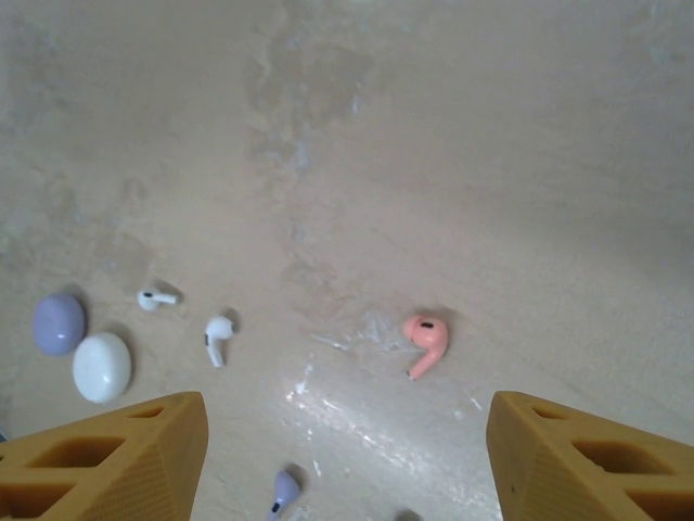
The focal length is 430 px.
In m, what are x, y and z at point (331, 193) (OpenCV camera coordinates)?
(-0.007, -0.036, 0.240)

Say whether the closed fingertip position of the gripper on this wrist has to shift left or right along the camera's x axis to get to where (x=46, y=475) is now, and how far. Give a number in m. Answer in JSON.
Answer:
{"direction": "left", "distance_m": 0.043}

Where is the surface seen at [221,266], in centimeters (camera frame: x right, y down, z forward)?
(-7.9, 0.6, 27.5)

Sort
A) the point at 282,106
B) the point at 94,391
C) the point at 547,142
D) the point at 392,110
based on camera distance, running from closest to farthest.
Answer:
the point at 547,142 < the point at 392,110 < the point at 282,106 < the point at 94,391

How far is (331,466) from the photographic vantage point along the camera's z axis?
9.08 inches

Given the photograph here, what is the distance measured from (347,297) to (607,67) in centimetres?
16.0

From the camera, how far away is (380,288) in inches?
8.80

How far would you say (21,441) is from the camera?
0.230 ft

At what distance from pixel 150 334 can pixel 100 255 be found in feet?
0.277

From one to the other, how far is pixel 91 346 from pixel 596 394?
31.3cm

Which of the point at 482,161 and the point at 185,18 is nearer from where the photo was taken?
the point at 482,161

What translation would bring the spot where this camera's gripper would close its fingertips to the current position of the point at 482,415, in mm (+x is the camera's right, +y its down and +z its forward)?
(63, 39, 103)

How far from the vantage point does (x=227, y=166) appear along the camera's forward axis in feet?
0.912

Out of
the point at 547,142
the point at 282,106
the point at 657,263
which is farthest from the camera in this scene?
the point at 282,106

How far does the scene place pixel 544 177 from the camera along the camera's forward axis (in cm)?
19.0

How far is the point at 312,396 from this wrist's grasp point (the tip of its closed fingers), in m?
0.152

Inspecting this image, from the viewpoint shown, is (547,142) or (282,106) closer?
(547,142)

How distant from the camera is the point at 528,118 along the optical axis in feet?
0.637

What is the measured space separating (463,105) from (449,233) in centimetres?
6.3

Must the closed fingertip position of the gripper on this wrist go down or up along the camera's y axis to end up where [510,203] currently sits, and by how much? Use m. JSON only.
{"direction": "up", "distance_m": 0.059}

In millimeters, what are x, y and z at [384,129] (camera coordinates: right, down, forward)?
(21, -68, 227)

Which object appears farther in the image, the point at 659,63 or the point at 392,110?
the point at 392,110

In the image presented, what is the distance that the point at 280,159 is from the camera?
25.8 centimetres

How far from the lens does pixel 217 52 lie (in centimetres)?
28.8

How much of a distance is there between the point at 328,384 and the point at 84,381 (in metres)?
0.190

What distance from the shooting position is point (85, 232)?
13.62 inches

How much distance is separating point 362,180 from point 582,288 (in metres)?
0.118
